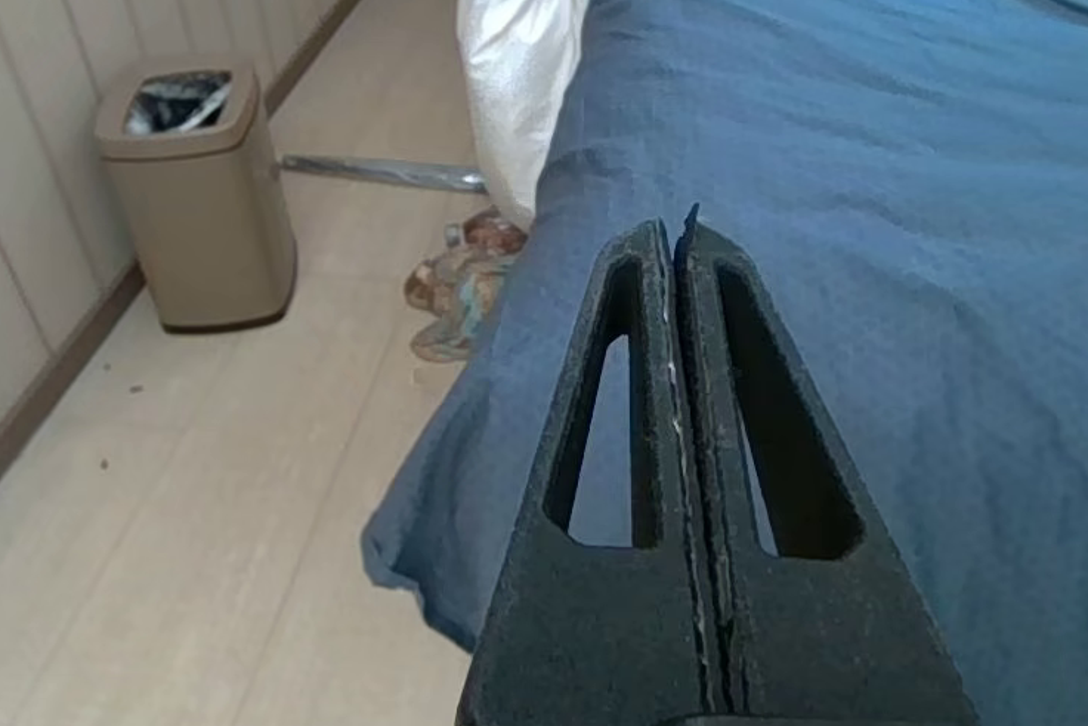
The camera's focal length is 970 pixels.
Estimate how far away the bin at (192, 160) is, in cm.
104.5
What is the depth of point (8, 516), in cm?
86.0
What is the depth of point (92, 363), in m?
1.007
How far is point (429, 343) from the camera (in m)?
1.030
